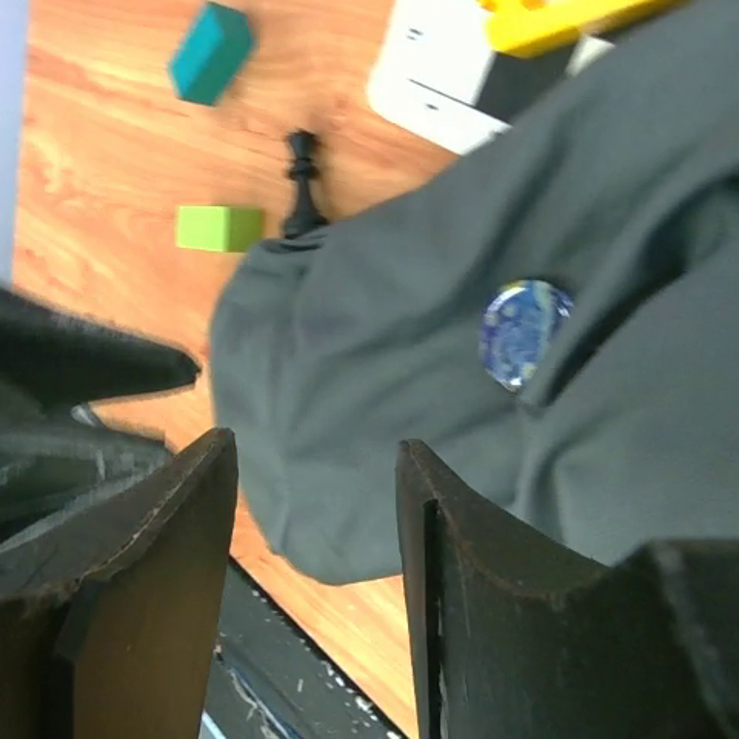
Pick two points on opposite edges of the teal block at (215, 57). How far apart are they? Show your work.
Physical size ≈ 3.3 cm
Endpoints: (185, 40), (238, 71)
Apparent size = √((238 - 185)² + (71 - 40)²) = 61 px
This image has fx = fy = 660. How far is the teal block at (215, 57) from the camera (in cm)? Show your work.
Distance from the camera = focal length · physical size / apparent size = 660 · 3.3 / 61 = 35.7 cm
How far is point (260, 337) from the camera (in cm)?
34.0
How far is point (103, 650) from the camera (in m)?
0.070
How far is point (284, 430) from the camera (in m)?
0.303
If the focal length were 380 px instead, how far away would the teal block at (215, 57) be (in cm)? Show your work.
Distance from the camera = focal length · physical size / apparent size = 380 · 3.3 / 61 = 20.6 cm
